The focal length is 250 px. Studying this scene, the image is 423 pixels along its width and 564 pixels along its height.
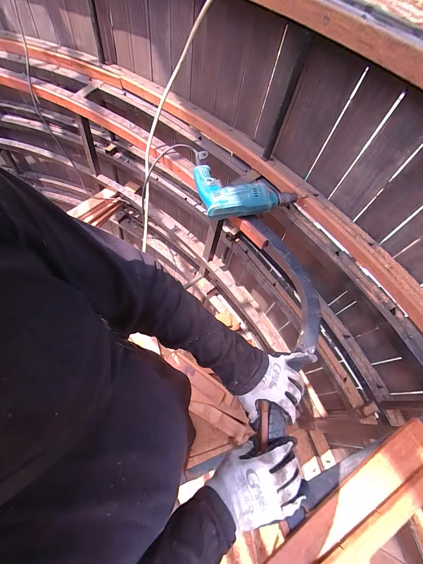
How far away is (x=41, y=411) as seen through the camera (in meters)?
0.149

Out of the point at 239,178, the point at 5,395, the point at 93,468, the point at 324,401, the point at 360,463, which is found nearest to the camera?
the point at 5,395

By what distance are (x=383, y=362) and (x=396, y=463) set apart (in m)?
0.287

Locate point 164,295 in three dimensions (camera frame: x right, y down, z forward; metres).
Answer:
(-0.069, 0.020, 0.362)

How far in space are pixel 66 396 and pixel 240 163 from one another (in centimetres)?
72.1

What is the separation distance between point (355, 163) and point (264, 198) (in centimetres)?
20.2

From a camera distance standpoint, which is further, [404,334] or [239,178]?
[239,178]

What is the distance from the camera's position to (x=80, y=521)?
0.171 m

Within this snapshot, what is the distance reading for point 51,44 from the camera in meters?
0.868

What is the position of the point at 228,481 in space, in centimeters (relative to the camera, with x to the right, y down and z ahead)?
(2.4, 28.1, 35.0)

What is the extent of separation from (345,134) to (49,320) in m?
0.647

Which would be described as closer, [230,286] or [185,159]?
[185,159]

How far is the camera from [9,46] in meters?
0.892

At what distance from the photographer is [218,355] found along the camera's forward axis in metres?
0.405

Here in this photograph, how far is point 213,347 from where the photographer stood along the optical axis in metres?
0.403

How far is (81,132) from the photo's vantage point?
0.974 meters

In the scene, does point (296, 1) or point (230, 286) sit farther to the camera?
point (230, 286)

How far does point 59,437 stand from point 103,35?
1.134m

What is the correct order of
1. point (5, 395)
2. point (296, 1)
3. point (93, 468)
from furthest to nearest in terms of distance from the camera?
point (296, 1)
point (93, 468)
point (5, 395)

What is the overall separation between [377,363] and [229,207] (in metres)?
0.565

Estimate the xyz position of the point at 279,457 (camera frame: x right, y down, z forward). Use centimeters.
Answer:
(10.1, 26.3, 37.2)

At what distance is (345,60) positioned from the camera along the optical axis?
45.8cm

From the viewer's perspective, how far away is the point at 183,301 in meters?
0.387
